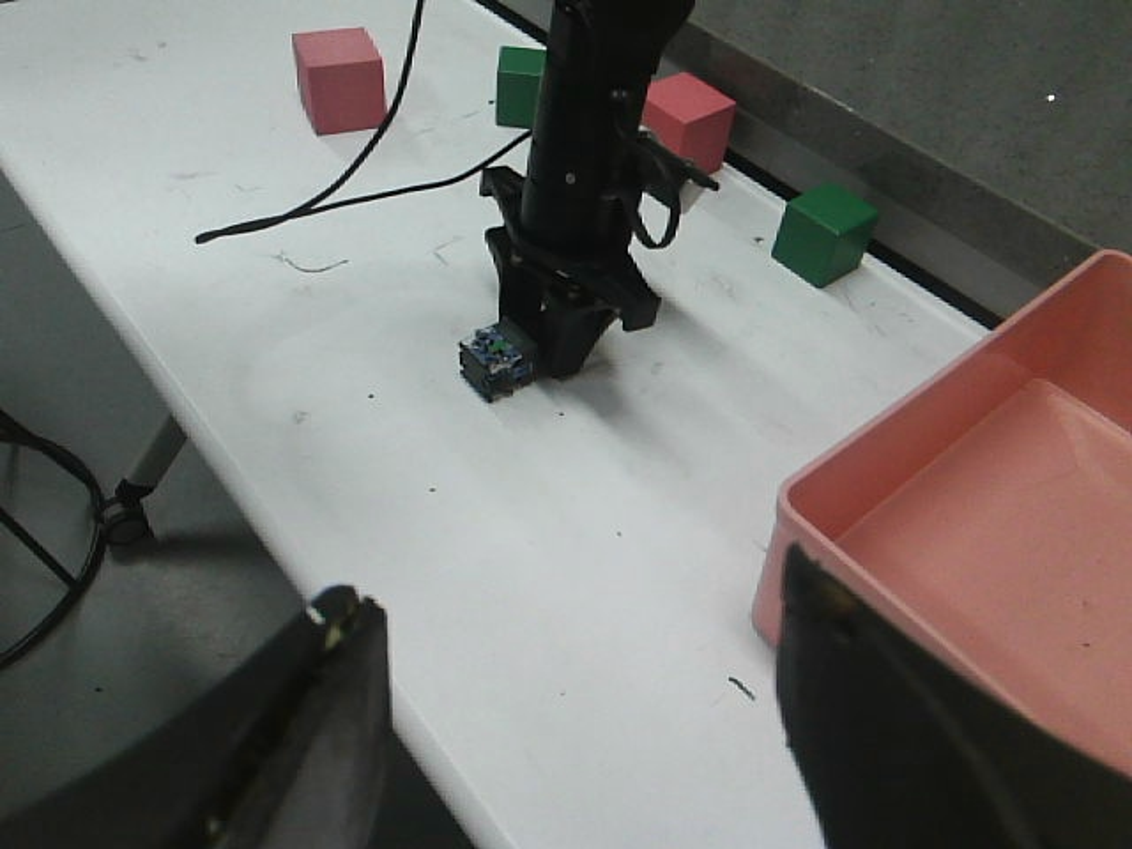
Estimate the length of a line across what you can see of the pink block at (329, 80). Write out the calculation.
Real size ≈ 6.5 cm
Edges: (299, 85), (382, 74)
Size in the image = √((382 − 299)² + (85 − 74)²) = 84 px
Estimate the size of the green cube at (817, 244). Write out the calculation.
Real size ≈ 6.8 cm
Edges: (801, 277), (845, 190)
Size in the image = √((845 − 801)² + (277 − 190)²) = 97 px
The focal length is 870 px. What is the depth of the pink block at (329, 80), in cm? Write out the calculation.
Distance from the camera = focal length × real size ÷ size in the image = 870 × 6.5 ÷ 84 = 67.3 cm
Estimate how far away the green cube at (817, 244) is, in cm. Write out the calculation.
Distance from the camera = focal length × real size ÷ size in the image = 870 × 6.8 ÷ 97 = 61.0 cm
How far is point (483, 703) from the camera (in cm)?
40.8
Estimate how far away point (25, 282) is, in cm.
161.6
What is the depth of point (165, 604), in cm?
121.8
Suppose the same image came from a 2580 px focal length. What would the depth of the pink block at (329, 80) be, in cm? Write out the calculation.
Distance from the camera = focal length × real size ÷ size in the image = 2580 × 6.5 ÷ 84 = 199.6 cm
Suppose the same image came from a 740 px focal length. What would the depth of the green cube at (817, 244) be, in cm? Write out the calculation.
Distance from the camera = focal length × real size ÷ size in the image = 740 × 6.8 ÷ 97 = 51.9 cm
